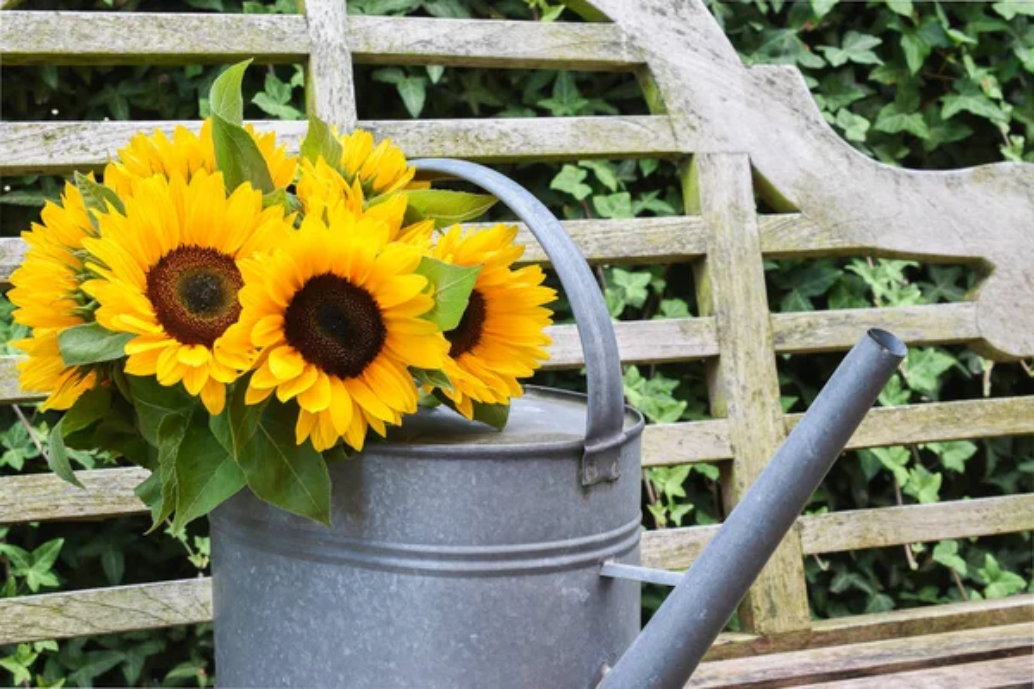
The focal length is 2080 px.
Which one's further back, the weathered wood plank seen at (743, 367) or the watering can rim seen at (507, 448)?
the weathered wood plank
